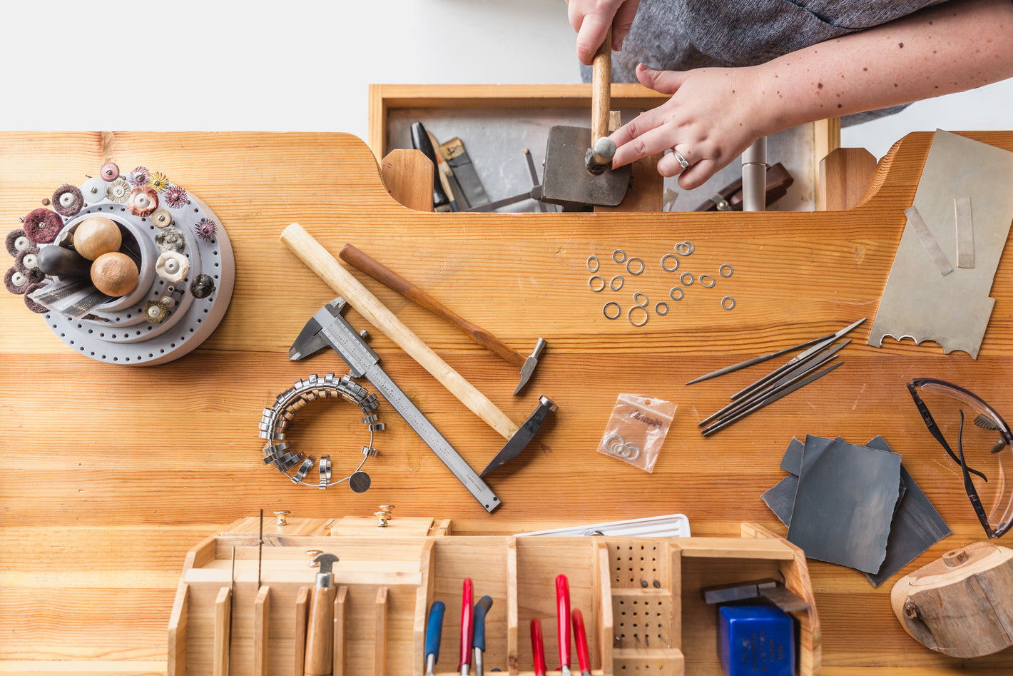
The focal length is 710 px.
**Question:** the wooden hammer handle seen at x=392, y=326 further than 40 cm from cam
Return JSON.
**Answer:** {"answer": true}

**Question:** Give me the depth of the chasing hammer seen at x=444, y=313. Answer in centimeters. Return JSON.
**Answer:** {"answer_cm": 59.9}

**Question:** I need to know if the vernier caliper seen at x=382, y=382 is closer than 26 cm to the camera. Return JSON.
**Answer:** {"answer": false}

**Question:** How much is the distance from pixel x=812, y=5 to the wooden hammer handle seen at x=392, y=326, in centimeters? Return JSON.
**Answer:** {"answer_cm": 42.5}

